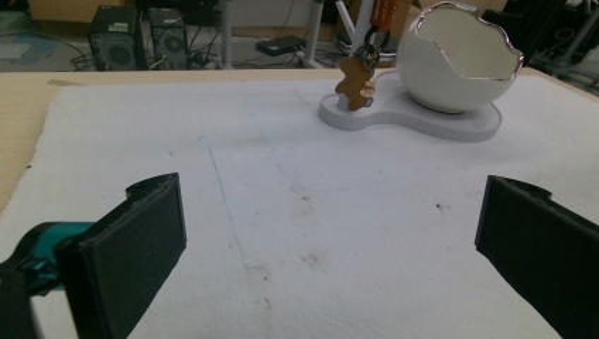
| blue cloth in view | No |
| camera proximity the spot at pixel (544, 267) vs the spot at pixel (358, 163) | The spot at pixel (544, 267) |
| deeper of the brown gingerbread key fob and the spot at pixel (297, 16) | The spot at pixel (297, 16) |
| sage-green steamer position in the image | Not in this picture |
